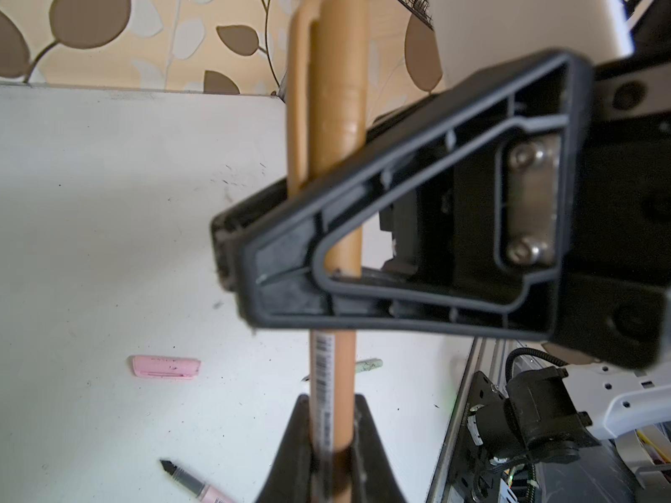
The z-distance from the camera to the surface at (609, 17) is 7 centimeters.
Measured from the camera, the closer of the surface at (43, 24) and the surface at (140, 272) is the surface at (140, 272).
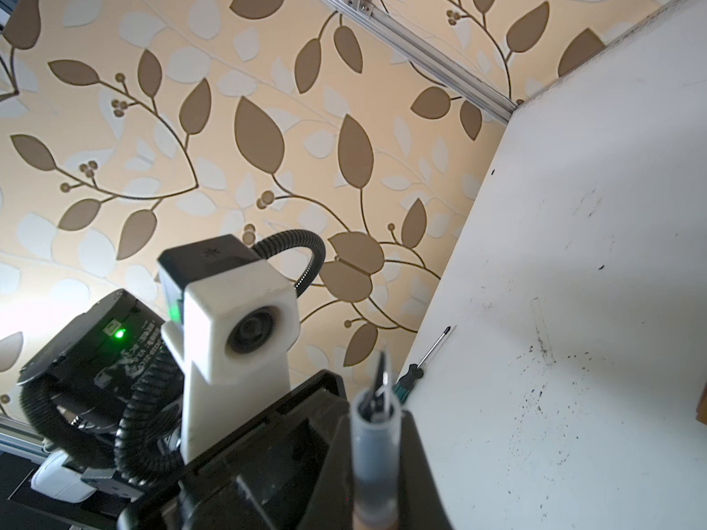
The z-distance from the camera to the surface at (326, 377) is 18 centimeters.
Measured from the camera, the closer of the surface at (618, 203) and the surface at (127, 28) is the surface at (618, 203).
